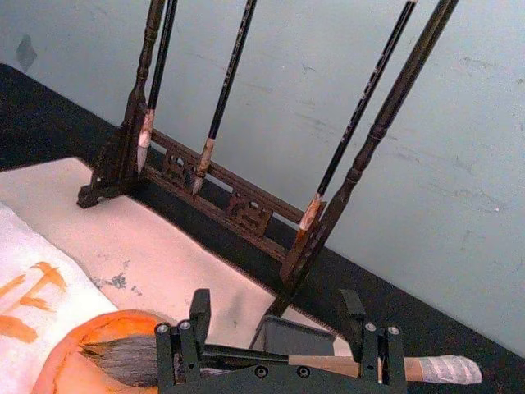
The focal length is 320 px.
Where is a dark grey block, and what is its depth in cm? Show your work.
Location: (295, 336)
Opposite edges: (257, 332), (333, 343)
Apparent size = sqrt((333 - 257)^2 + (343 - 332)^2) = 77 px
Real size ≈ 6.2 cm
Depth = focal length * real size / apparent size = 320 * 6.2 / 77 = 25.8 cm
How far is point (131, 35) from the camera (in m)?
0.549
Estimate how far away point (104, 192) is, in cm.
39.3
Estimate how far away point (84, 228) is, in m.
0.350
